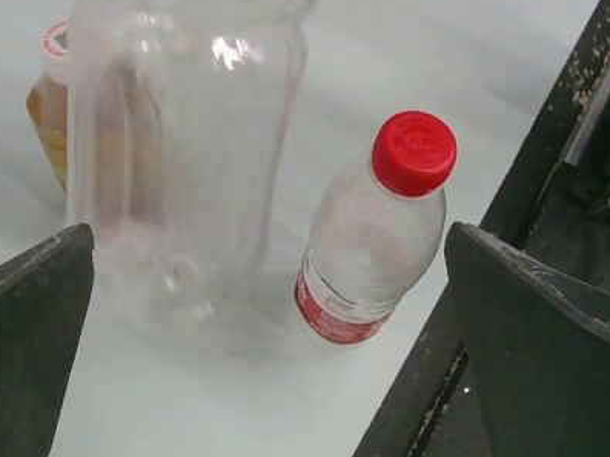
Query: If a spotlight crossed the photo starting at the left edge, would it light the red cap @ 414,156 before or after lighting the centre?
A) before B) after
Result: B)
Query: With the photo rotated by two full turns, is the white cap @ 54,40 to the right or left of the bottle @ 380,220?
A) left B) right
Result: A)
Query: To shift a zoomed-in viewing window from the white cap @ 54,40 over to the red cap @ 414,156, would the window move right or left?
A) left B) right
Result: B)
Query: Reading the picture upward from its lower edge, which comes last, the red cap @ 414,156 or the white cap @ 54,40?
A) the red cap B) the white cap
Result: B)
